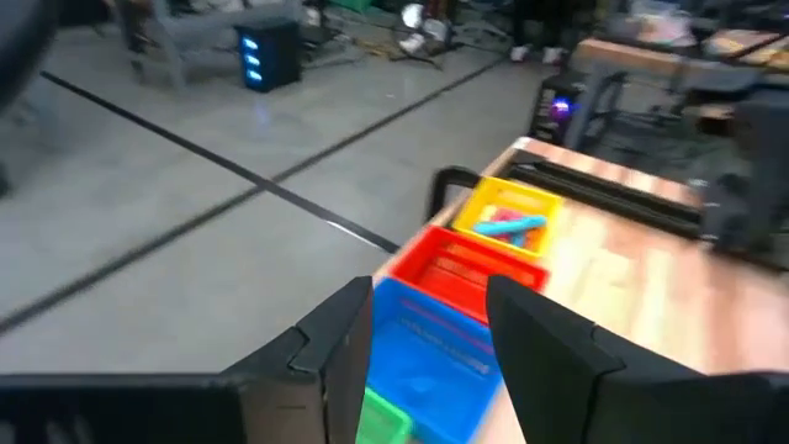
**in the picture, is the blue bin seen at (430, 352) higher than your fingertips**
No.

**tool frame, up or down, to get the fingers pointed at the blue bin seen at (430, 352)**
Down.

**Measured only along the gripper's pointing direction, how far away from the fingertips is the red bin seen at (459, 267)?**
366 millimetres.

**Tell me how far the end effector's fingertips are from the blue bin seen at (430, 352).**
332 millimetres.

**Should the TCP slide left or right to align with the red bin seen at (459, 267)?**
Right.

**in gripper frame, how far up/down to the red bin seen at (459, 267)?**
168 millimetres down.

